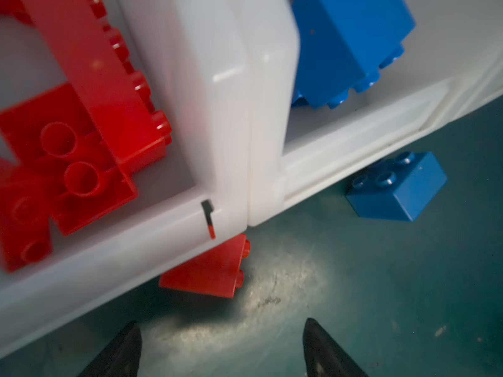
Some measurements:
The red bin at x=119, y=241: left or right of the hand?
Left.
The blue bin at x=364, y=130: left or right of the hand?
Right.
Q: how far are the fingertips from the loose red brick at x=210, y=271? Roughly is fine. Spell it out.
Twenty-three millimetres.
How far is the blue bin at x=364, y=130 in front of your fingers, counting only the direction they point? Roughly is fine. Spell it out.
Twenty-six millimetres.
